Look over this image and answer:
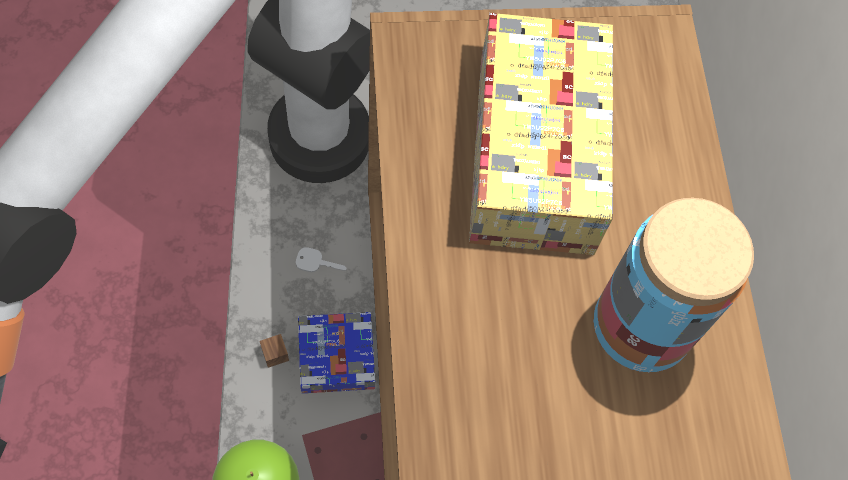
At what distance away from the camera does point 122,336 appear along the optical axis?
68.21 inches

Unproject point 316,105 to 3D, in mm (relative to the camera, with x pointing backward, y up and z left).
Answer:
(-1073, 138, 110)

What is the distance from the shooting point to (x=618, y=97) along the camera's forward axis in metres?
0.864

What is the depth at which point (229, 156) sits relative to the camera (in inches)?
74.09

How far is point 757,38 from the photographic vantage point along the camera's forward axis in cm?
156.1

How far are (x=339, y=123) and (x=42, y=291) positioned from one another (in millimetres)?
863

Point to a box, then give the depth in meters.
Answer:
[336,352], 1.071 meters

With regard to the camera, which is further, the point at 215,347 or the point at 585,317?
the point at 215,347

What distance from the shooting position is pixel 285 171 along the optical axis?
117.9 cm

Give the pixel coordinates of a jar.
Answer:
[673,284]

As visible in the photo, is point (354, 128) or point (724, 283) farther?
point (354, 128)

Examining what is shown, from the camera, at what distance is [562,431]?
2.446 ft

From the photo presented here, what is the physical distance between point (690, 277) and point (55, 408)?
130.5 centimetres

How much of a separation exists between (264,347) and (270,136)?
0.797ft

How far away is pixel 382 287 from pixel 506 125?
0.389 m

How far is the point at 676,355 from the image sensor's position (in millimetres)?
731

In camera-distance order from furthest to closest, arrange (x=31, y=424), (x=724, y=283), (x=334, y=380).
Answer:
(x=31, y=424) → (x=334, y=380) → (x=724, y=283)

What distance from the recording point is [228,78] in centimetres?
194.9

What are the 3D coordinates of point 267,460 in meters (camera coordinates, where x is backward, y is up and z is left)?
(-0.977, -0.206, 0.146)
